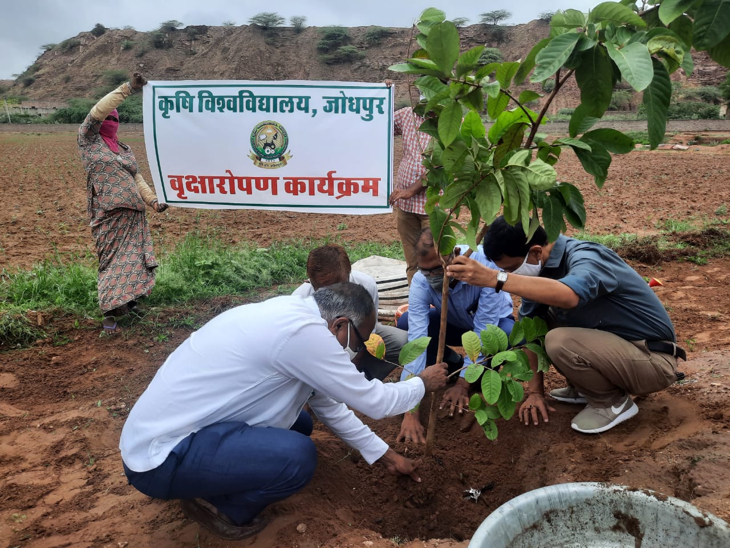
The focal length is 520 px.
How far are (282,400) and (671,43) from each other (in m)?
1.69

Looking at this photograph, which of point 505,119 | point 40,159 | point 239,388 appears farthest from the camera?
point 40,159

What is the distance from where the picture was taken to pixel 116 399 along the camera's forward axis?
3084 mm

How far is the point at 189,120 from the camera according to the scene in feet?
13.5

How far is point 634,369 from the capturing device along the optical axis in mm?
2242

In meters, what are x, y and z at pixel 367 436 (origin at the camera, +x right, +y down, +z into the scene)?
(0.01, 0.67, 2.12)

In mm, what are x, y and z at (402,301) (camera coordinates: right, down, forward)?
(307, 223, 4250)

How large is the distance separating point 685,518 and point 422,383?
0.99 m

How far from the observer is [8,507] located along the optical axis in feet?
7.31

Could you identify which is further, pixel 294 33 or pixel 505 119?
pixel 294 33

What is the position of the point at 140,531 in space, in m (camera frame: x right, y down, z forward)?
(-0.90, 1.03, 2.07)

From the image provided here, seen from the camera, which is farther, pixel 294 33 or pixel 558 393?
pixel 294 33

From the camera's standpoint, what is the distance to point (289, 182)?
423 centimetres

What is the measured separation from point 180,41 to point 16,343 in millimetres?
59444

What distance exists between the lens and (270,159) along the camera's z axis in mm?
4203

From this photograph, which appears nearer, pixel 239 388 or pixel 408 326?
pixel 239 388

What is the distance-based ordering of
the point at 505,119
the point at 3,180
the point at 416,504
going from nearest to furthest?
the point at 505,119 → the point at 416,504 → the point at 3,180

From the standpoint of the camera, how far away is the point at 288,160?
13.8ft

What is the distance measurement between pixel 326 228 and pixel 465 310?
495cm

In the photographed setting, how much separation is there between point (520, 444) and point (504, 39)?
5483 centimetres

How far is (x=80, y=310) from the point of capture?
13.3 feet

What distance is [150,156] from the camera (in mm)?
4191

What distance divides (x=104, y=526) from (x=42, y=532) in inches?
9.5
